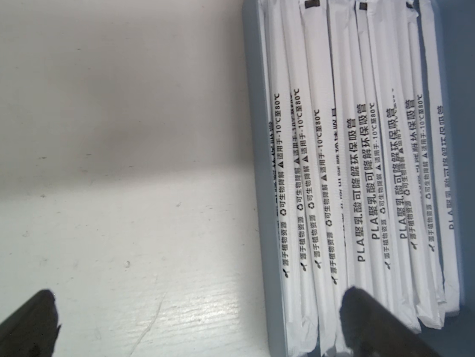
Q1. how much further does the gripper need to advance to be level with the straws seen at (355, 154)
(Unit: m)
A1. 0.118 metres

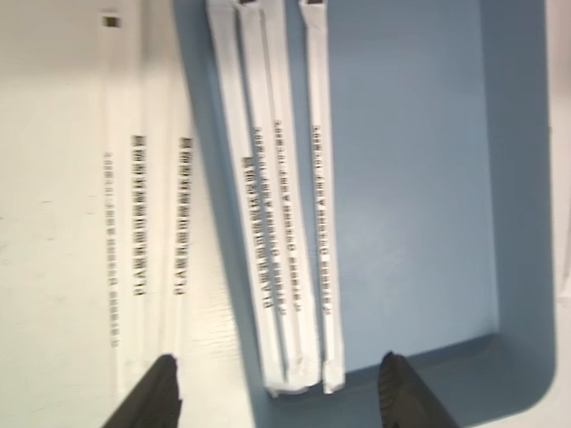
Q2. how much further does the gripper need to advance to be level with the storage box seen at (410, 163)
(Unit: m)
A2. 0.144 metres

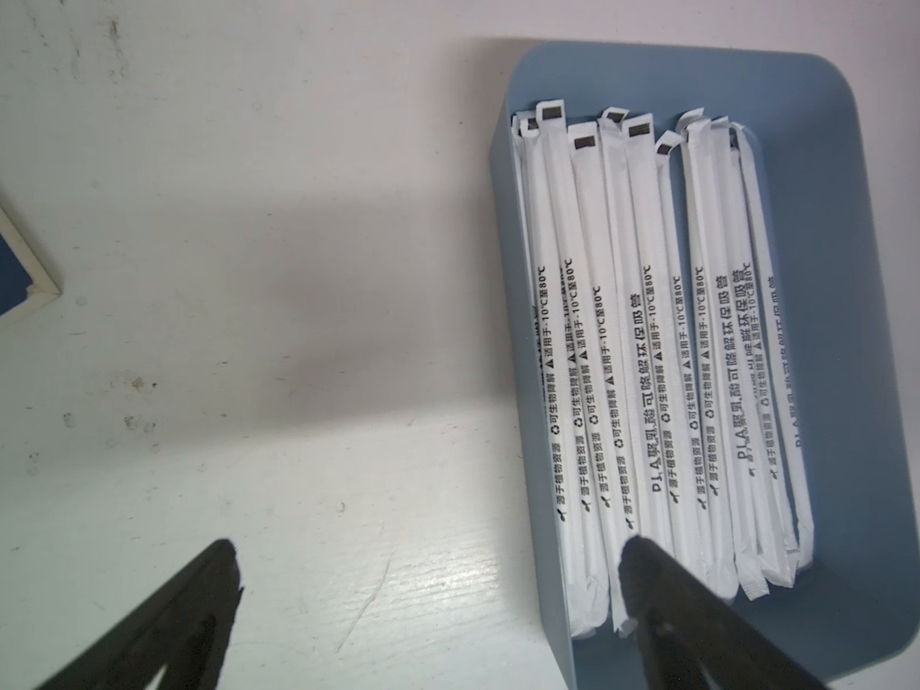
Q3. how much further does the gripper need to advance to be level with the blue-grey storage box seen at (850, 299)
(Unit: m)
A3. 0.126 metres

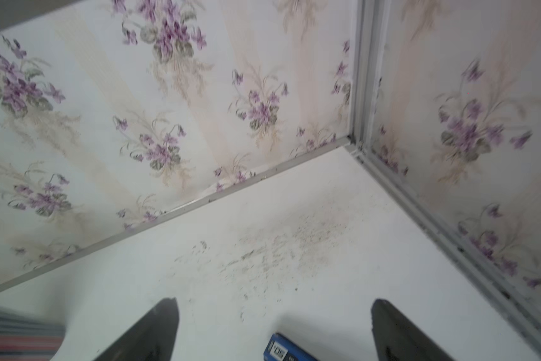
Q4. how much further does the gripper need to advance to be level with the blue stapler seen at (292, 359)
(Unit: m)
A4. 0.083 metres

